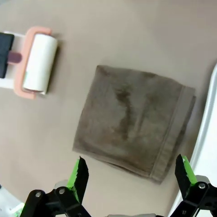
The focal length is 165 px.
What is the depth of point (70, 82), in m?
0.299
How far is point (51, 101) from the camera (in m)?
0.312
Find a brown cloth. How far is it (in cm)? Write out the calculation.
Position in the image: (129, 122)
Edges: (85, 103), (183, 137)
Size in pixels = √((183 - 85)² + (137 - 103)²) = 104 px
Real size ≈ 16.9 cm
Distance from the camera = focal length · real size / size in pixels = 165 · 16.9 / 104 = 26.8 cm
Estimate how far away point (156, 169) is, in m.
0.246
